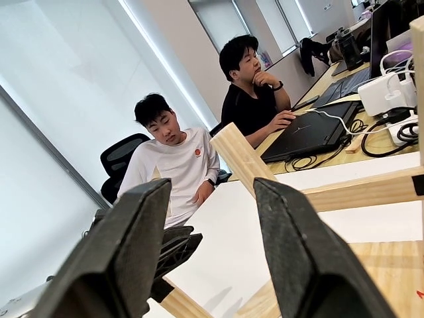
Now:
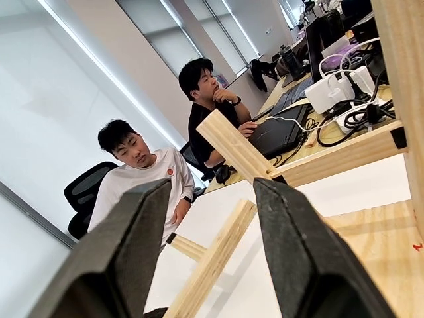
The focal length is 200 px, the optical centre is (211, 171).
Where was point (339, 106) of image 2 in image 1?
[396, 112]
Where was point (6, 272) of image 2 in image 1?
[44, 220]
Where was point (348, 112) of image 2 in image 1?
[405, 123]
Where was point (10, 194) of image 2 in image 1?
[54, 151]
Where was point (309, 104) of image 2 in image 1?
[360, 102]
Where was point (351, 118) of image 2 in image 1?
[407, 129]
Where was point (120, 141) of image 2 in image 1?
[153, 118]
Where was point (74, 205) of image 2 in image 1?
[108, 169]
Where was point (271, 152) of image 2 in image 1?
[306, 151]
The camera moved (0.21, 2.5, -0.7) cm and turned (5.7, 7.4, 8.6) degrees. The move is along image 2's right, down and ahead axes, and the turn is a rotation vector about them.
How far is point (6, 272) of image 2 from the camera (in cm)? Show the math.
Same point in image 1: (44, 220)
Lens distortion: too large to triangulate
Depth ≈ 100.9 cm
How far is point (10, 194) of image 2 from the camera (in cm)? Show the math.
Same point in image 1: (54, 151)
Lens distortion: small
Corrected for the turn = (54, 151) rotated by (-5.7, -7.4, -8.6) degrees = (7, 198)
Shift in y = 198 − 194 = 4 px, too small to triangulate
Depth ≈ 112.5 cm
